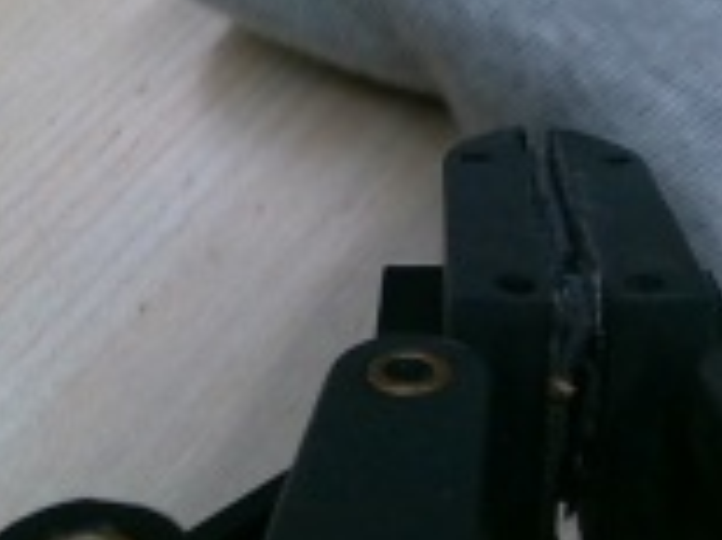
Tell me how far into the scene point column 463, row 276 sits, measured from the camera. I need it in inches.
About 3.0 inches.
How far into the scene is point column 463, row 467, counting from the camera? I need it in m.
About 0.062 meters.
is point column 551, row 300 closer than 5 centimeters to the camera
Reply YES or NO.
NO.
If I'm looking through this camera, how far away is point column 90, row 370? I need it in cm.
About 11.6 centimeters.
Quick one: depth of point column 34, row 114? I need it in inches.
About 5.0 inches.
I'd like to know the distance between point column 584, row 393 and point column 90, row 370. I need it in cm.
About 6.1 centimeters.
